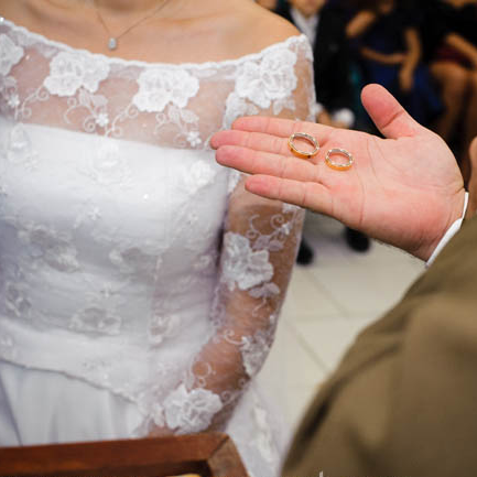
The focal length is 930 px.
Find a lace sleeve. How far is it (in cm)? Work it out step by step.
Position in the image: (246, 277)
Edges: (203, 429), (309, 45)
Size in pixels = √((309 - 203)² + (429 - 45)²) = 398 px
True size ≈ 39.3 cm
Depth = focal length · true size / size in pixels = 930 · 39.3 / 398 = 91.8 cm
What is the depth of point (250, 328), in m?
0.93
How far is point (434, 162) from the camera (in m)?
0.72
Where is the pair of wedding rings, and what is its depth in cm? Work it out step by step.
Position in the image: (316, 150)
Edges: (288, 139), (353, 164)
Size in pixels = √((353 - 288)² + (164 - 139)²) = 70 px
True size ≈ 5.4 cm
Depth = focal length · true size / size in pixels = 930 · 5.4 / 70 = 71.7 cm
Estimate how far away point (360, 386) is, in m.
0.50
